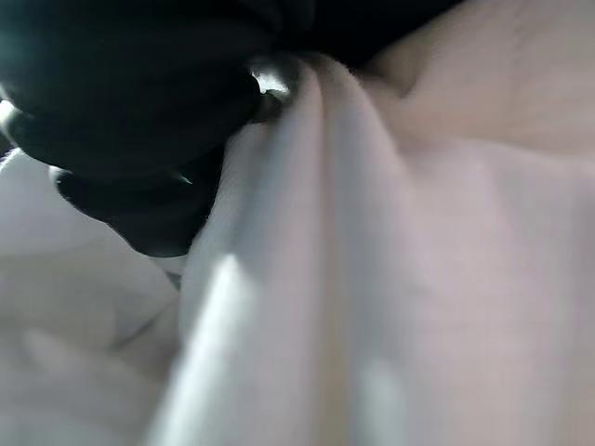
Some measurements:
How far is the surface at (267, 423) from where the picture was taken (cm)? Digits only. 6.6
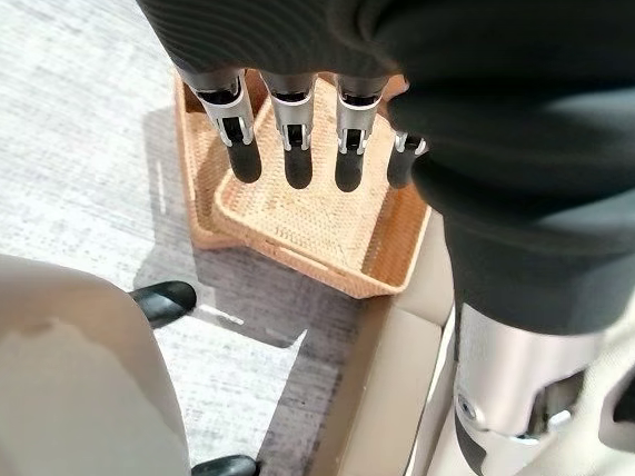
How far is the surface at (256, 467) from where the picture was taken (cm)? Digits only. 54.7
